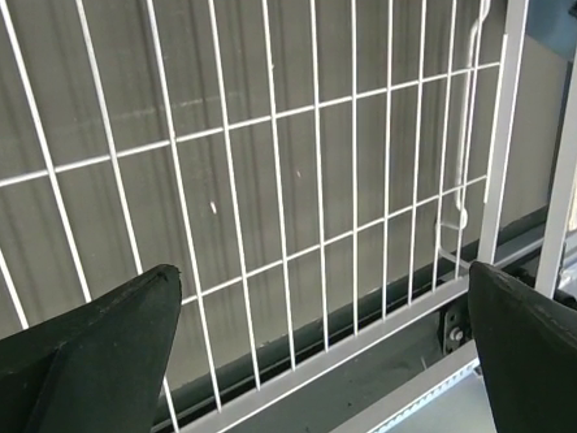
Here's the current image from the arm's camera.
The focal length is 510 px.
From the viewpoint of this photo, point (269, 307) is 14.1 in away.
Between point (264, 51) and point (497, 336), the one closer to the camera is point (497, 336).
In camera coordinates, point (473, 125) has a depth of 16.2 in.
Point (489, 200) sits 15.2 in from the camera.
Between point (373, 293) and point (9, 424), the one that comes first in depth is point (9, 424).
